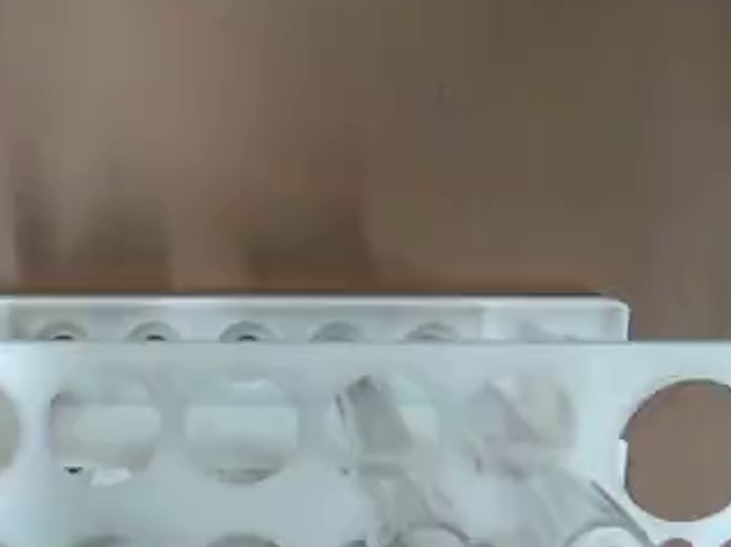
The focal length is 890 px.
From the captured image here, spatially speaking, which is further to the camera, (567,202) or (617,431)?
(567,202)

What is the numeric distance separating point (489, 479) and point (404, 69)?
134 mm

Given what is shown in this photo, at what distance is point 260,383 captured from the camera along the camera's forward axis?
179 mm

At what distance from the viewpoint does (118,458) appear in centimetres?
17.4

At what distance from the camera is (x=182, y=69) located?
0.858 ft

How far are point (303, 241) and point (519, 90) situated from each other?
0.251ft

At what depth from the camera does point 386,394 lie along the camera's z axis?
0.180 m

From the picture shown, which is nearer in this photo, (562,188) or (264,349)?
(264,349)

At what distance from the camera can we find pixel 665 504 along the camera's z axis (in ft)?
0.955

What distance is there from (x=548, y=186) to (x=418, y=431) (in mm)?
120

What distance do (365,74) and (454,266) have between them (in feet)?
0.204

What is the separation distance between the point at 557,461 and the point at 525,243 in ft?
0.340

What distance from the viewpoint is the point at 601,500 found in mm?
135

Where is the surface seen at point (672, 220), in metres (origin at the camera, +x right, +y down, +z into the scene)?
(0.092, -0.015, 0.282)

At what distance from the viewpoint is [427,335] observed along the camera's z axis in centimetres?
26.9

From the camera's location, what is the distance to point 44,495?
171 mm

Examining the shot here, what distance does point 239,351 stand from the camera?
17.4cm

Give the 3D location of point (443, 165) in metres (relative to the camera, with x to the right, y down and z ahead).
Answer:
(0.022, -0.031, 0.273)

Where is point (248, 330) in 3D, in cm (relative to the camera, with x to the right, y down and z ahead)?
(-3.5, 1.7, 26.4)

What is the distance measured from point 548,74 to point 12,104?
0.156 meters
